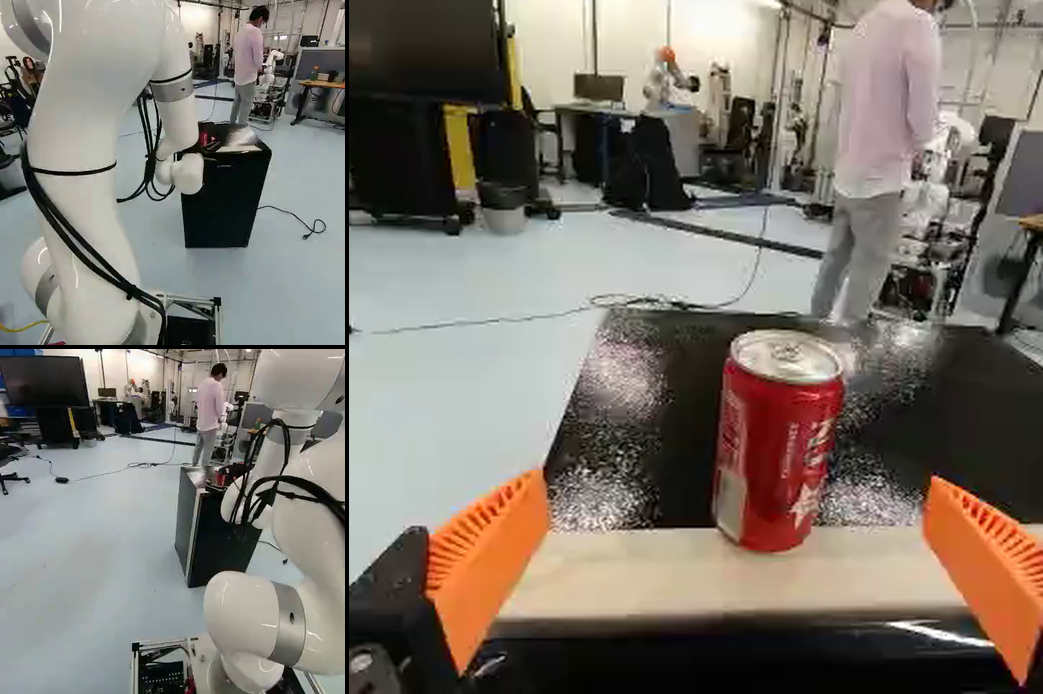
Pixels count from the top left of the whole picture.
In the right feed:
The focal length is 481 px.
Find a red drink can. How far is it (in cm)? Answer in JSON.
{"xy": [776, 447], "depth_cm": 23.0}
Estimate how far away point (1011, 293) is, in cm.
298.4
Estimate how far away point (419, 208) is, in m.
3.73
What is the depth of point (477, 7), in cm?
292.7
